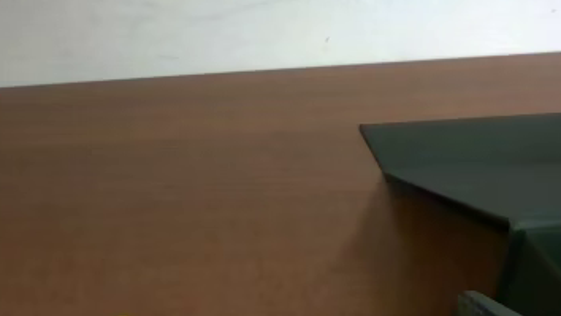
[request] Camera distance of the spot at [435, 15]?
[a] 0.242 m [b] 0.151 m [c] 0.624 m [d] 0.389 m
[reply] [c] 0.624 m
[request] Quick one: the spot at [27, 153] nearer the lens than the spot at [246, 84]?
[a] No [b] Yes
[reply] [b] Yes
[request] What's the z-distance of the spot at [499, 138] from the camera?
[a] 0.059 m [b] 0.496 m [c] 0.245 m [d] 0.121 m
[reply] [b] 0.496 m
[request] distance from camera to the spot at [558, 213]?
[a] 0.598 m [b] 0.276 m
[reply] [b] 0.276 m
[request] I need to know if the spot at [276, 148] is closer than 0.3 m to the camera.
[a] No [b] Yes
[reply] [a] No
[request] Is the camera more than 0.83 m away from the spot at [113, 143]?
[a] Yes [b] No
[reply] [b] No
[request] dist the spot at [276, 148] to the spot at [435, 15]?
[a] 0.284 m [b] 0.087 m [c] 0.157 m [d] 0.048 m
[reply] [a] 0.284 m
